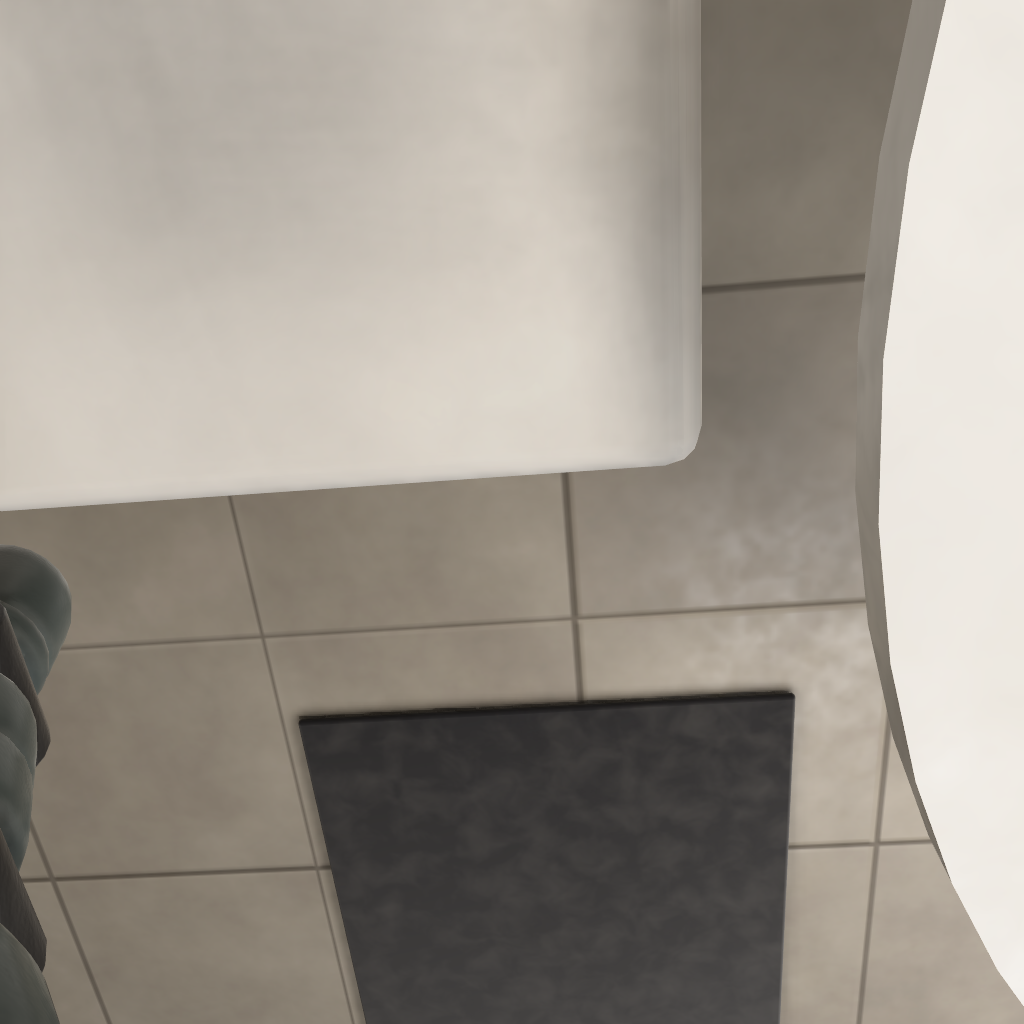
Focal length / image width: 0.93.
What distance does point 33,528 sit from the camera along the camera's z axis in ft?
3.834

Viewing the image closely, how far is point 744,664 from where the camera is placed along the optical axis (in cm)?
122.3

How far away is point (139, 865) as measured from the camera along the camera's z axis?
1405 millimetres

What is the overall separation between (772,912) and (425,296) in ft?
3.861

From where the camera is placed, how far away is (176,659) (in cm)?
124.6

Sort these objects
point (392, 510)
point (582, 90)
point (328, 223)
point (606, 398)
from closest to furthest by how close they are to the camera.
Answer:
point (582, 90), point (328, 223), point (606, 398), point (392, 510)

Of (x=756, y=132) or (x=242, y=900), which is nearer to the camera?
(x=756, y=132)

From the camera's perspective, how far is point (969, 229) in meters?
0.263

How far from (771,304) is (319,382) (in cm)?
62.2

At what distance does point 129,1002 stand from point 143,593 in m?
0.774

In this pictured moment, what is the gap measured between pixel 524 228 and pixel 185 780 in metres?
1.071

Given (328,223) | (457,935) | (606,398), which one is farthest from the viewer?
(457,935)

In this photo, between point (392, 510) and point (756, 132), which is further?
point (392, 510)

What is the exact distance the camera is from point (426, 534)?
3.794 ft

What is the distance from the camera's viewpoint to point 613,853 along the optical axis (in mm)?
1345

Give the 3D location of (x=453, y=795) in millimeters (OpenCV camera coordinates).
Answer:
(-80, 387, 1308)

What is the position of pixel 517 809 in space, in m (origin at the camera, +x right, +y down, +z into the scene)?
(0.008, 0.409, 1.316)

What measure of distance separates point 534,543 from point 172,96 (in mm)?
734

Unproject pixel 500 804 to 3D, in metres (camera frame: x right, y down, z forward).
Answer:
(-0.016, 0.401, 1.313)

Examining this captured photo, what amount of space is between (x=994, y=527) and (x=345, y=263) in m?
0.367

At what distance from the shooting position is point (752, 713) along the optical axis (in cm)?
123.5

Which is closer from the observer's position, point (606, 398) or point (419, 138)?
point (419, 138)

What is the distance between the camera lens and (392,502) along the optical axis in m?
1.139
